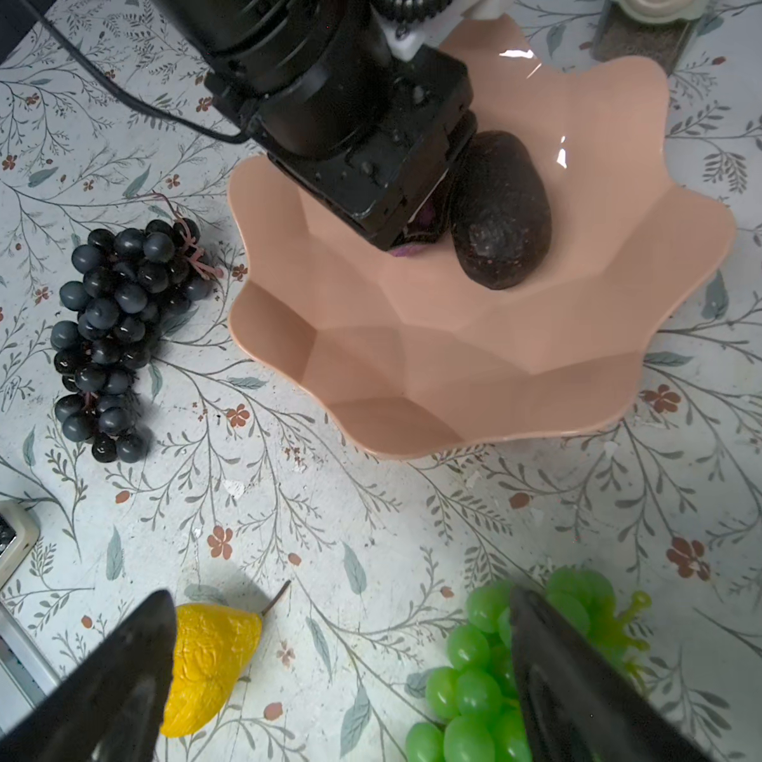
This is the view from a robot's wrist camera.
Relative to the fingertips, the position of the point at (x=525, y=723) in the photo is lower.
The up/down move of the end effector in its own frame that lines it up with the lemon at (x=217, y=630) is 117 mm down.
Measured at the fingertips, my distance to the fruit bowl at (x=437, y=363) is 174 mm.
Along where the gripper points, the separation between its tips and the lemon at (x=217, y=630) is 75 mm.
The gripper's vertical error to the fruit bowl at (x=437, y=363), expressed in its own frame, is 21 mm down.
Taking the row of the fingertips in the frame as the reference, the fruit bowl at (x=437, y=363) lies above it.
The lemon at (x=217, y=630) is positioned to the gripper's left.
